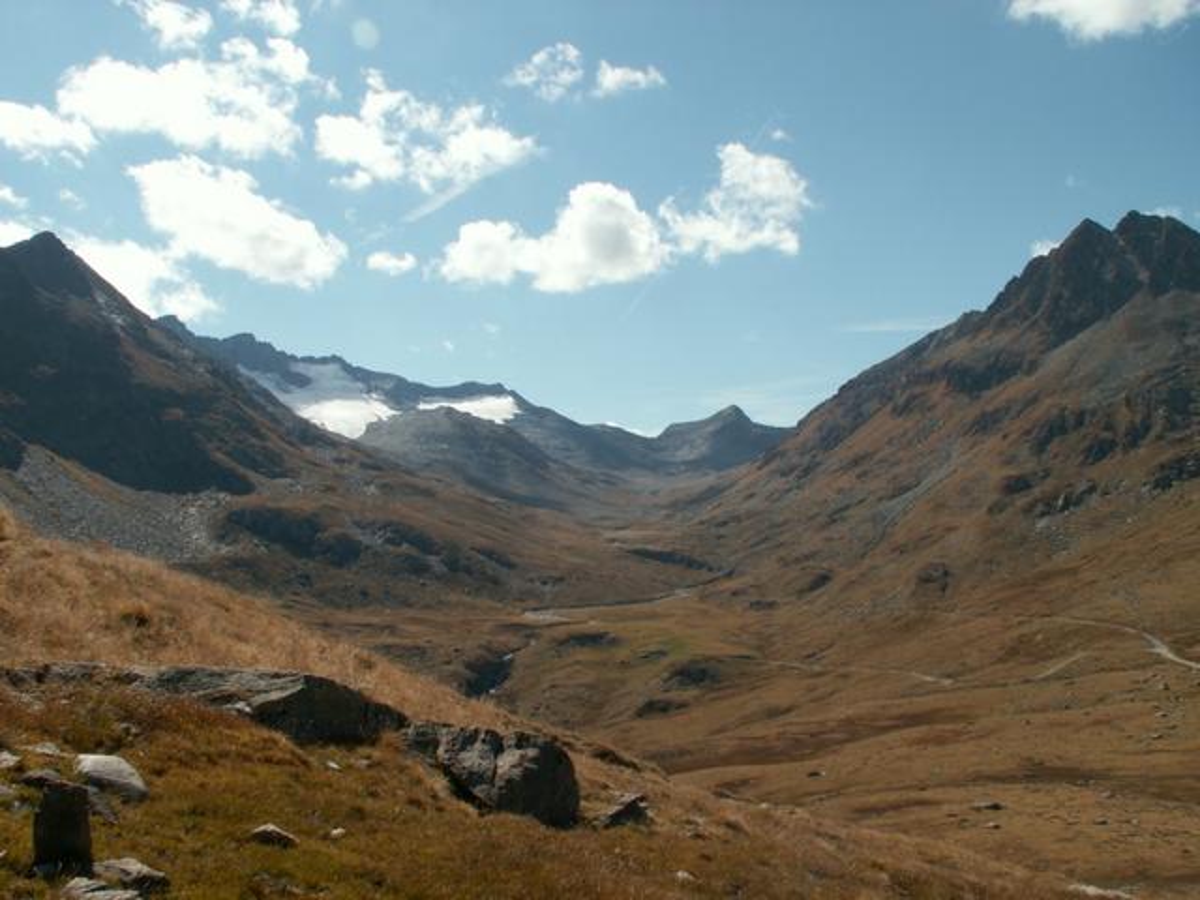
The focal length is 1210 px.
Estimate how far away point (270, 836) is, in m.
7.43
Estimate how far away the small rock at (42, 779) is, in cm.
810.0
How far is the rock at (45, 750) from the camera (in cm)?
890.0
